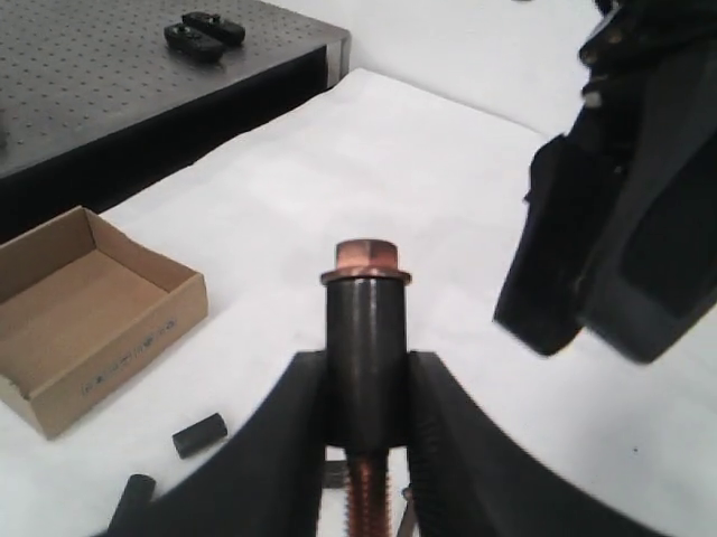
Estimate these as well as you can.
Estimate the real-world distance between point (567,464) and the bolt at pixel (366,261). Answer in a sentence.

They're about 35.7 cm apart.

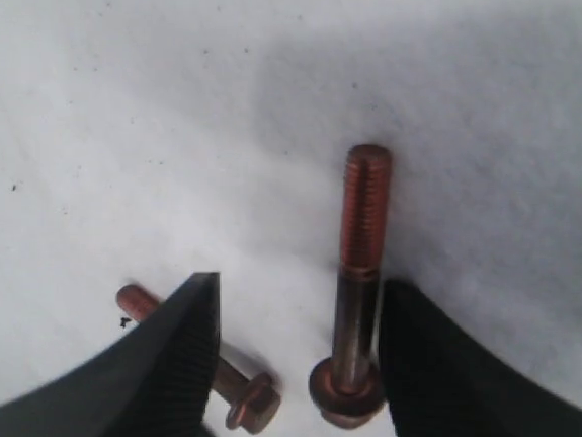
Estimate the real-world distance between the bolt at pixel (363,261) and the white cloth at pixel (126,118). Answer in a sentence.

They're about 7.6 cm apart.

